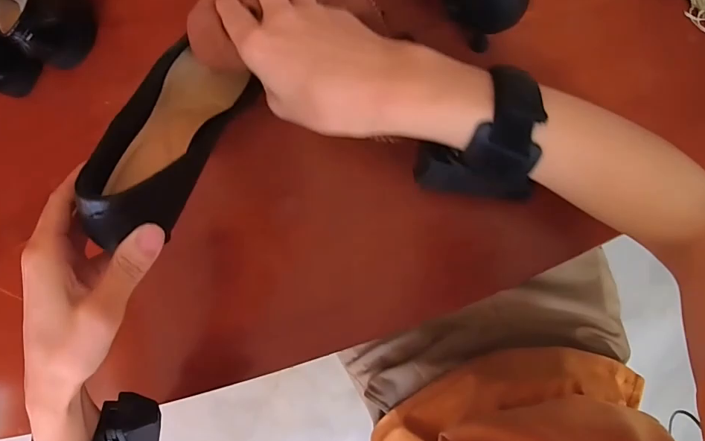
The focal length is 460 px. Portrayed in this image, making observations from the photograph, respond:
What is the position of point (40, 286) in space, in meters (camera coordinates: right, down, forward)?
(-0.153, 0.031, 0.188)

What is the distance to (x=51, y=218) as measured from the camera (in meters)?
0.197

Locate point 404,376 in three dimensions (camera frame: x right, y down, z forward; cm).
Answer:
(6.1, 17.0, 48.7)

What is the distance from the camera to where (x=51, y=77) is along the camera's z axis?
0.373 metres

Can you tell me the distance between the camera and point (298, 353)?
33.6cm

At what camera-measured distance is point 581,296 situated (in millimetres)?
481

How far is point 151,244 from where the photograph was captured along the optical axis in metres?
0.208

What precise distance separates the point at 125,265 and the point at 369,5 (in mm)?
237

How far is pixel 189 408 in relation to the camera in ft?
3.644

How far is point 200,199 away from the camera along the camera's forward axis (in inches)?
13.97

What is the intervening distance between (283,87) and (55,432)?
0.765ft

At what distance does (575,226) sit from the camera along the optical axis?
28.7 cm

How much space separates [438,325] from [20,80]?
0.526m

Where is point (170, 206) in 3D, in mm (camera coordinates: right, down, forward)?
(-94, -8, 225)

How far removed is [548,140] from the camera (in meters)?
0.205
